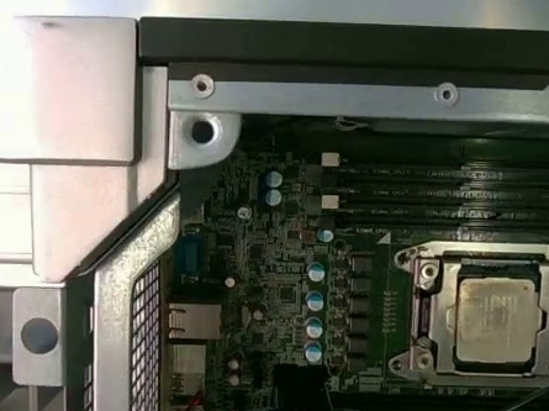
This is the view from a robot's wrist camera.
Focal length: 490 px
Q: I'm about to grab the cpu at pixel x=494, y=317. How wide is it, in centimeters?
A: Around 4.3 cm across.
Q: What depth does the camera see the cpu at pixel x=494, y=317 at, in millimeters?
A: Depth: 244 mm.
